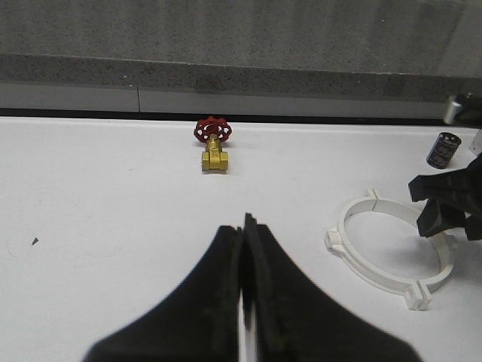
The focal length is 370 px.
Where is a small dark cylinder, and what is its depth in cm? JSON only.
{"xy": [444, 148], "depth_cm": 52.5}
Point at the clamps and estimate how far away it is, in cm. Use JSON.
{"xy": [370, 268], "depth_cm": 37.4}
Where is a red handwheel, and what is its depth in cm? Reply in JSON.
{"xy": [213, 127], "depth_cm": 50.6}
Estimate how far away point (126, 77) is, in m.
0.515
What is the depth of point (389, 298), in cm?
36.8
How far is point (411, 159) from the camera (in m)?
0.555
